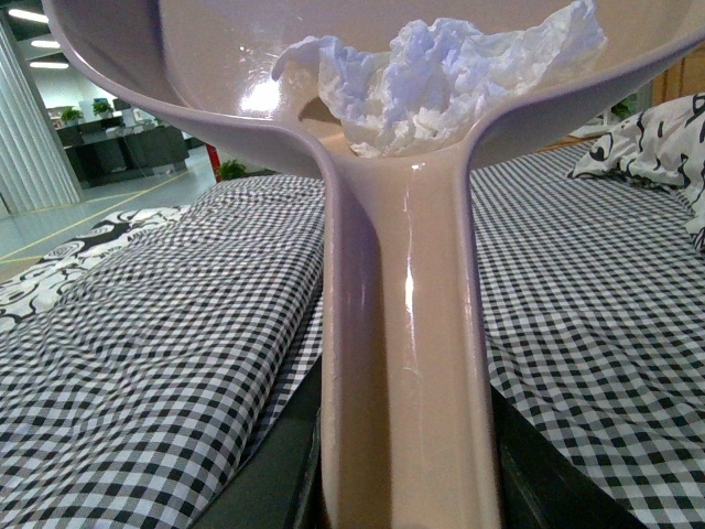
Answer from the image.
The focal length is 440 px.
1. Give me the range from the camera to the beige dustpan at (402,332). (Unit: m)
0.090
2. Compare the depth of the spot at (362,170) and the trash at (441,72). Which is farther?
trash at (441,72)
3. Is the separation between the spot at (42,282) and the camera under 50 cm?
No.
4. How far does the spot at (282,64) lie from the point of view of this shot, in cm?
16.7
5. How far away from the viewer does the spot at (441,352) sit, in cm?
8.4
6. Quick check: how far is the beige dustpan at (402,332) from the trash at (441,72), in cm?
9.2
